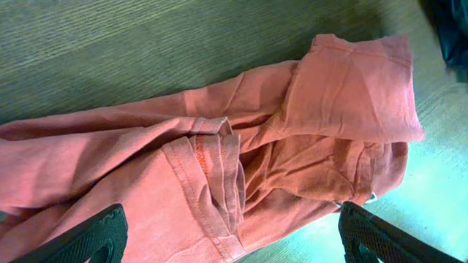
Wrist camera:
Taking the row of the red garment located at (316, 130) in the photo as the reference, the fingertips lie below it.
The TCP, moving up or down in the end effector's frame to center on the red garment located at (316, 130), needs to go 0.03 metres down.
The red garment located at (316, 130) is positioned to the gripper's right.
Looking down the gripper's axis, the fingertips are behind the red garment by 0.14 metres.
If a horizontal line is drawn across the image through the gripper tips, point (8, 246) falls below it.
